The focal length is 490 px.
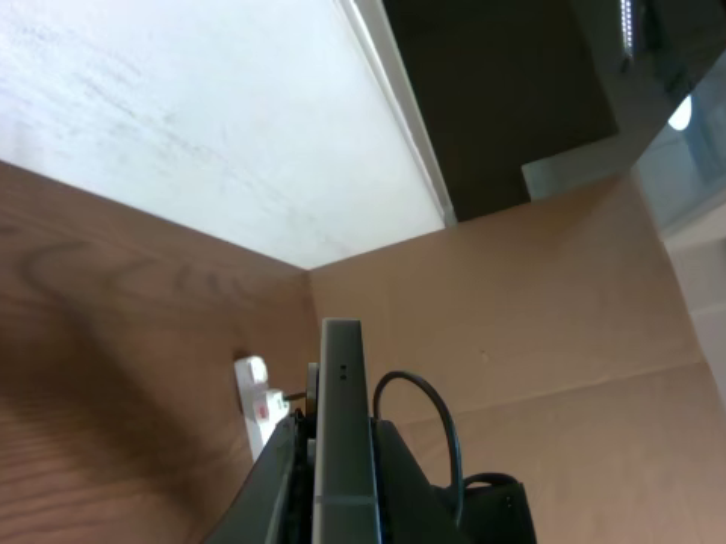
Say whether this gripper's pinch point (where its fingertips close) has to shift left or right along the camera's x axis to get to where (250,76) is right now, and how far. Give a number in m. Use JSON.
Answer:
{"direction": "left", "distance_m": 0.097}

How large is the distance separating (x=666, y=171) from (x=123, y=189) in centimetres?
302.5

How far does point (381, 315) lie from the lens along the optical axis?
3.807ft

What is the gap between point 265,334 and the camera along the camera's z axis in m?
0.92

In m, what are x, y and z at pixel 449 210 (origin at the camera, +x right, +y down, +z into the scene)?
(0.187, -0.133, 1.070)

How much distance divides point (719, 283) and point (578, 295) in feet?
9.12

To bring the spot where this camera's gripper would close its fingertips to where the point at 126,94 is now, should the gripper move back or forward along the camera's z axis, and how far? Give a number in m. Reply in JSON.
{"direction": "forward", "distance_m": 0.317}

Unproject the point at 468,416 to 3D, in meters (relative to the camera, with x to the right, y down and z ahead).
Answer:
(0.227, 0.312, 1.067)

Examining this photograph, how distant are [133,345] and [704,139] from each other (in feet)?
10.37

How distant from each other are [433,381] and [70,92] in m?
0.90

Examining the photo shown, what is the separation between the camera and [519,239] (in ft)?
3.54

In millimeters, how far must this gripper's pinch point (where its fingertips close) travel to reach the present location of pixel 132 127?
458

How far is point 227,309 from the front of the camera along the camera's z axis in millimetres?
807

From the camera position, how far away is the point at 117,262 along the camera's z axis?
58.1 centimetres

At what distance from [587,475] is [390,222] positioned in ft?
2.09

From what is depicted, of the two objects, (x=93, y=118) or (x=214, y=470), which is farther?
(x=214, y=470)

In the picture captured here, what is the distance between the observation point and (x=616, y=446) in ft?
3.19

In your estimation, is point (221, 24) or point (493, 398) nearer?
point (221, 24)

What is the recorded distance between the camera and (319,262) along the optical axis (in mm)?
1186

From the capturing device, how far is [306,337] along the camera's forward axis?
44.10 inches

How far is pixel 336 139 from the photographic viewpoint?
58.5 cm

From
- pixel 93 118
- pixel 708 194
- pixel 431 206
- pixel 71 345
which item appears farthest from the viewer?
pixel 708 194

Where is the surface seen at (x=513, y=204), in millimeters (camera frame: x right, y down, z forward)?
(330, -148, 1089)

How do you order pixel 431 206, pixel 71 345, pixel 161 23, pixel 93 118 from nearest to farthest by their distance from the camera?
pixel 161 23 < pixel 93 118 < pixel 71 345 < pixel 431 206

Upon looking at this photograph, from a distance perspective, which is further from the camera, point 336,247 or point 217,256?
point 336,247

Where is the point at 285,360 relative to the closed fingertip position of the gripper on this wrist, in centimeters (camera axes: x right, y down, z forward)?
(-15.2, 14.2, 87.8)

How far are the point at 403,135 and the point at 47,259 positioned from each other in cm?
42.5
